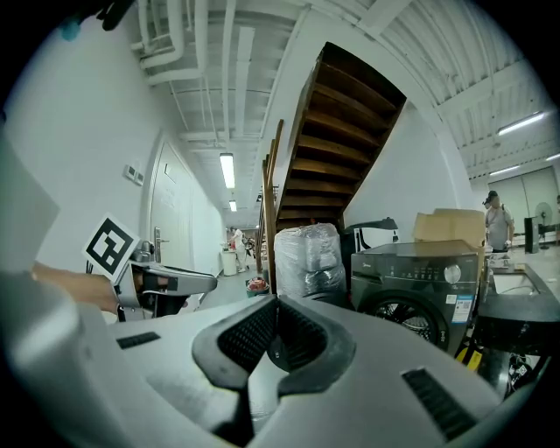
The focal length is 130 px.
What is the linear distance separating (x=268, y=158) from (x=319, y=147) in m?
0.947

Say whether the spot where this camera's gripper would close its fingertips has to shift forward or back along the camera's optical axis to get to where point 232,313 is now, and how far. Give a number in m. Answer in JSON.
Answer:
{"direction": "back", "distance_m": 0.034}

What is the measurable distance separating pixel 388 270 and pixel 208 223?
3.136 metres

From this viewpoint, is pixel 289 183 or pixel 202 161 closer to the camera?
pixel 289 183

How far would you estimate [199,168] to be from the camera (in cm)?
211.0

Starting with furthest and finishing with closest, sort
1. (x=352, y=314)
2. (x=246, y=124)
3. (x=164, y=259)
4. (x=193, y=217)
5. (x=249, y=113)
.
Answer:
(x=193, y=217) → (x=246, y=124) → (x=249, y=113) → (x=164, y=259) → (x=352, y=314)

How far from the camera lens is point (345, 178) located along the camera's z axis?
1761mm

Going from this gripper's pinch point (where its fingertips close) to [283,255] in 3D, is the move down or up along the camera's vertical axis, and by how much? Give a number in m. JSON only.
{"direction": "down", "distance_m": 0.215}

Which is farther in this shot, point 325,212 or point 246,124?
point 325,212

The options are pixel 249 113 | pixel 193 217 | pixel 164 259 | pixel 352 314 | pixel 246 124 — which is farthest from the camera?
pixel 193 217

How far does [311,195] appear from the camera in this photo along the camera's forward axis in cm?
191.0

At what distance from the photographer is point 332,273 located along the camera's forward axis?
3.694ft

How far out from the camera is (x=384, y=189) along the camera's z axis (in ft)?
4.735

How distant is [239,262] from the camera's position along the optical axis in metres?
4.044

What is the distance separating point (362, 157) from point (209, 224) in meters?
3.193

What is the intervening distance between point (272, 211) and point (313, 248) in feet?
3.434

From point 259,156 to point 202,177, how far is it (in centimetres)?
125.5

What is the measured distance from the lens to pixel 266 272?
7.105ft

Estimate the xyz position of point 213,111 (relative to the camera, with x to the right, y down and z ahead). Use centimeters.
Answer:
(-70.1, -123.2, 103.8)

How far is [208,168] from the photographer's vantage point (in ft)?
7.624

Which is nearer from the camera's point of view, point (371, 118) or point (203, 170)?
point (371, 118)

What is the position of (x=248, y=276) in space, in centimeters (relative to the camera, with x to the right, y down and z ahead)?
(-88.9, 133.2, 345.6)

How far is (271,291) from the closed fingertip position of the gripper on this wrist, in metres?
1.936

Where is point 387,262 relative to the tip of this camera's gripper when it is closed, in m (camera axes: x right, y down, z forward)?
(0.476, 0.095, 0.374)

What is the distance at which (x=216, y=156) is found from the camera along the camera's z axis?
6.553 ft

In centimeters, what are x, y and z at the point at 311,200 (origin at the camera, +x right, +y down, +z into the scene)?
(45.4, -40.9, 191.6)

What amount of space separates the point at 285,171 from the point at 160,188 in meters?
1.317
